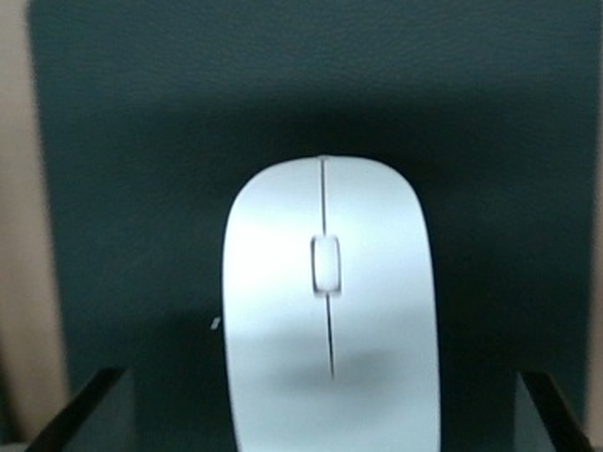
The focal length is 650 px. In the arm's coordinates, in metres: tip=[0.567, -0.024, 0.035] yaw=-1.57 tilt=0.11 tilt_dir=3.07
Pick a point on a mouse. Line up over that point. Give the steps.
Mouse: pixel (330, 293)
Going straight down, the gripper lands at: (330, 351)
Error right in the image: about 0.001 m
Error up in the image: about 0.016 m
Image right, in the arm's axes = (cos(yaw), sin(yaw)) = (cos(-1.57), sin(-1.57)) = (0.001, -1.000)
Image up, in the arm's axes = (-sin(yaw), cos(yaw)) = (1.000, 0.001)
Move = error right * image right + error up * image up = 0.001 * (0.001, -1.000) + 0.016 * (1.000, 0.001) = (0.016, -0.001) m
Target = tip + move = (0.567, -0.024) + (0.016, -0.001) = (0.583, -0.025) m
Length of the move = sqrt(0.016^2 + (-0.001)^2) = 0.016 m
Lined up before moving (within 0.02 m)? 0.016 < 0.02, so yes
